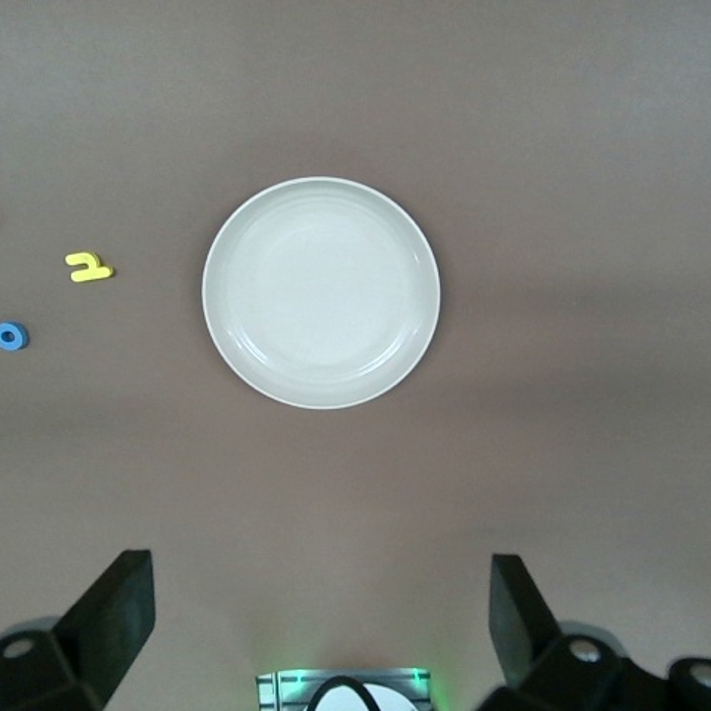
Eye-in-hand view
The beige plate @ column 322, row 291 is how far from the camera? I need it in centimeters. 49.8 cm
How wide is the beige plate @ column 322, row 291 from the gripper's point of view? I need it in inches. 7.8 in
